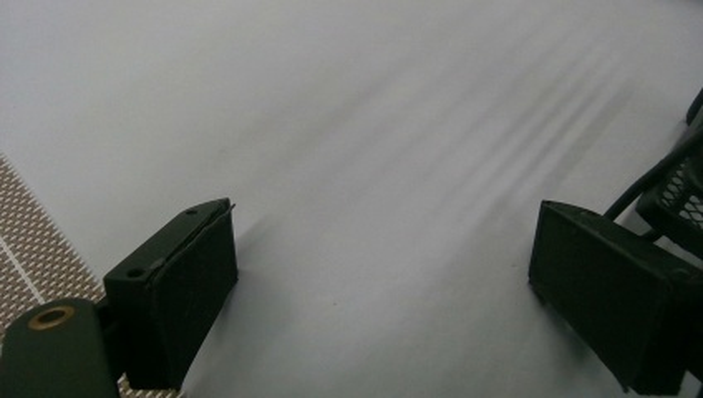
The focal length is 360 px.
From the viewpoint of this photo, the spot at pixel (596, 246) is 0.067 meters away.
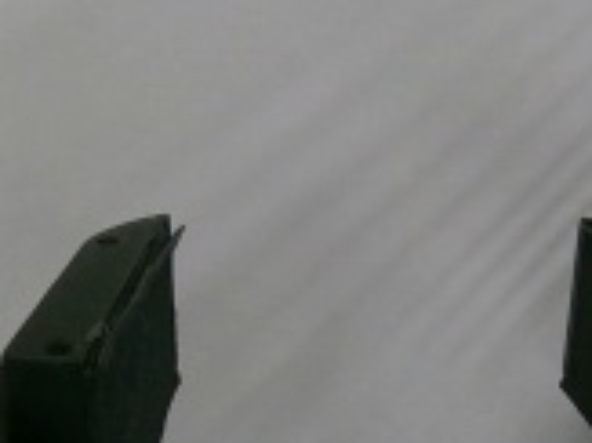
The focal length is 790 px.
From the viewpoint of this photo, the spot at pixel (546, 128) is 0.201 meters away.
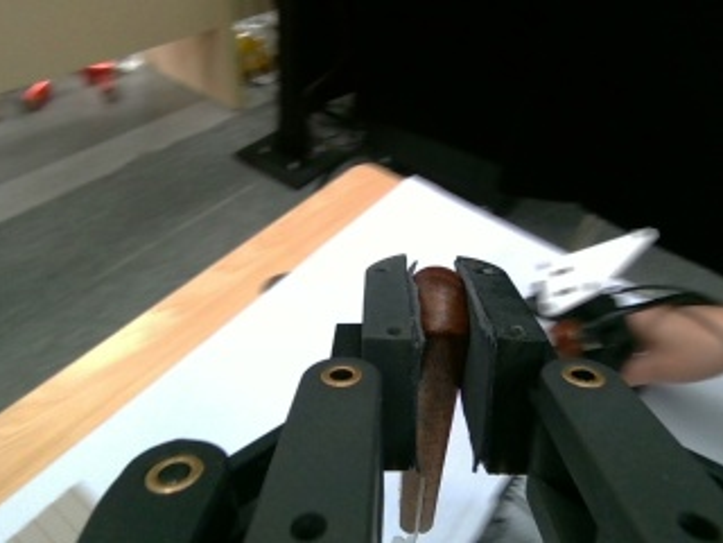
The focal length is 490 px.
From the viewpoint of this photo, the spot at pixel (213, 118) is 1.976 meters away.
